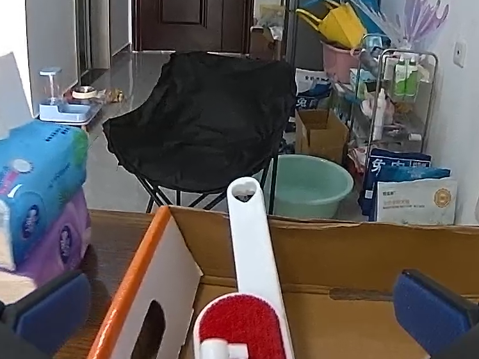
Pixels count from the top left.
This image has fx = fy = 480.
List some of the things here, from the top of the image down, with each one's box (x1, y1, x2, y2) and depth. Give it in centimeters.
black folding chair: [104, 52, 296, 212], 160.9 cm
clear plastic container: [40, 67, 64, 107], 261.2 cm
cardboard box: [295, 109, 348, 164], 209.3 cm
green plastic basin: [273, 155, 353, 219], 187.9 cm

